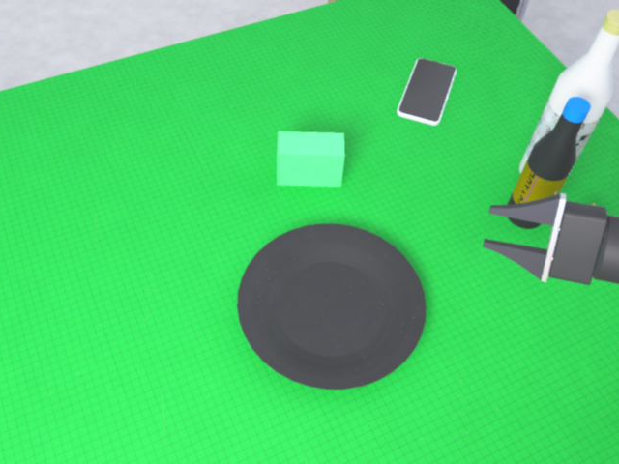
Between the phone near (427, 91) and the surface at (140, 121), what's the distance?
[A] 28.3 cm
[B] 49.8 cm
B
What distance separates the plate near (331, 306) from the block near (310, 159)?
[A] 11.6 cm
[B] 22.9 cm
B
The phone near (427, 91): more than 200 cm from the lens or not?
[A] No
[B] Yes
A
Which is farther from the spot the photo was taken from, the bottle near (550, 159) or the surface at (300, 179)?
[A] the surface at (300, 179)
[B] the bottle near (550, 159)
A
